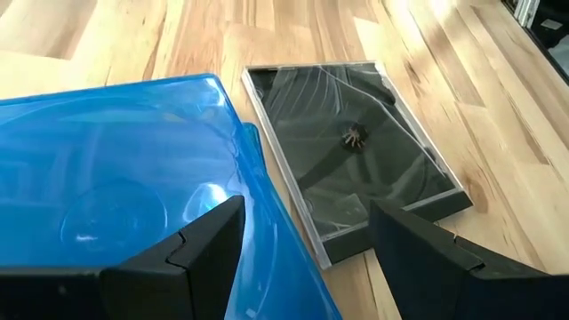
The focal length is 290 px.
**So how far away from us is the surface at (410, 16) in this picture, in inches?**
The surface at (410, 16) sits about 13.7 inches away.

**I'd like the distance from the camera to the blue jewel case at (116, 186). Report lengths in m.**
Roughly 0.137 meters.

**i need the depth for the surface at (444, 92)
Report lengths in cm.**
About 28.2 centimeters.

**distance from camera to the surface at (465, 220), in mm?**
The depth is 203 millimeters.

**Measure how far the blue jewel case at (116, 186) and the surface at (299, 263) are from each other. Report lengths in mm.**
That's roughly 96 millimeters.

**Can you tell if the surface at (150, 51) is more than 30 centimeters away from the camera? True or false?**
False

